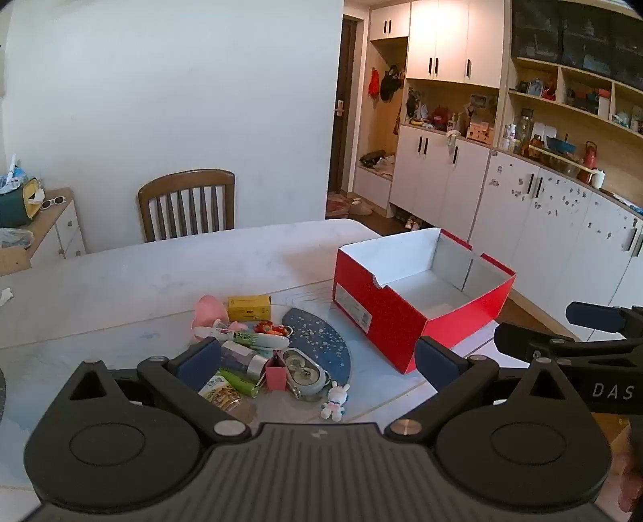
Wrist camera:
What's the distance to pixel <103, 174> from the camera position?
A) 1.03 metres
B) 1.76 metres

A

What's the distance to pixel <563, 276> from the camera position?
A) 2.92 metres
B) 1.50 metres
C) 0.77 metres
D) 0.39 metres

B

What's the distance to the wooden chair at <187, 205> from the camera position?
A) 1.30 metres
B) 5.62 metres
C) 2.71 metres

A

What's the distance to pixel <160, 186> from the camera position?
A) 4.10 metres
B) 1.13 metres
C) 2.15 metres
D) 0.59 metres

B

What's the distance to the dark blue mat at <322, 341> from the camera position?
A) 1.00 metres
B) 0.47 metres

B

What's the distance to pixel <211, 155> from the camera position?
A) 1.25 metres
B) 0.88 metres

A

